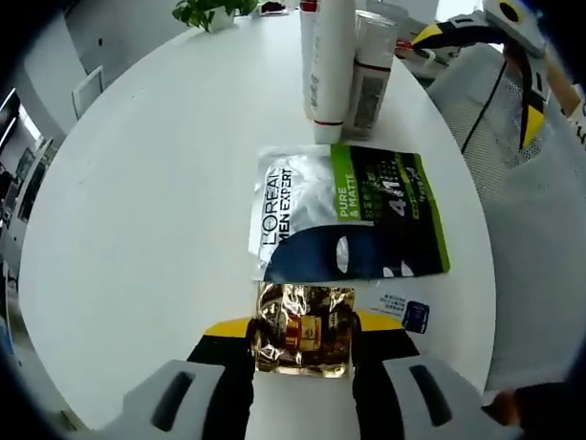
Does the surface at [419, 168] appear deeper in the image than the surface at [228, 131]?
no
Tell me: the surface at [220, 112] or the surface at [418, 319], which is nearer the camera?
the surface at [418, 319]
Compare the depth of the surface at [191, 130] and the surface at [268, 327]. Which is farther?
the surface at [191, 130]
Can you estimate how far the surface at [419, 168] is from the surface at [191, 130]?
253 mm
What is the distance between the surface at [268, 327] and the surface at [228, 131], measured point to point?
189 mm
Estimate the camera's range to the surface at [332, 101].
128 mm
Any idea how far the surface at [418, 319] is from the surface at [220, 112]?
290 mm
